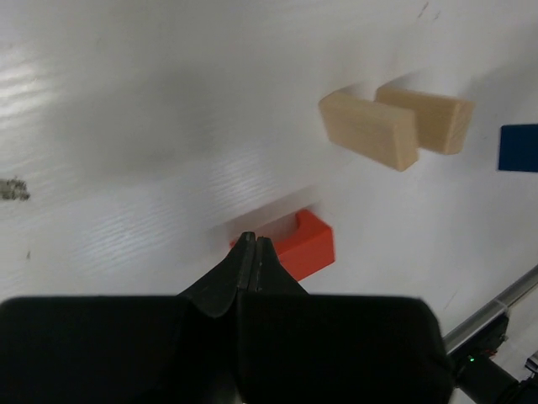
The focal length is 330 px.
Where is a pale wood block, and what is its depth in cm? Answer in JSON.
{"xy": [378, 130], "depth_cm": 16.6}
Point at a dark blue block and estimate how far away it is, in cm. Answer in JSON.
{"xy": [518, 149], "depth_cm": 20.3}
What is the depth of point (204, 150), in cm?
17.7
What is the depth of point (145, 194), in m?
0.17
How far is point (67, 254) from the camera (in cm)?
16.4
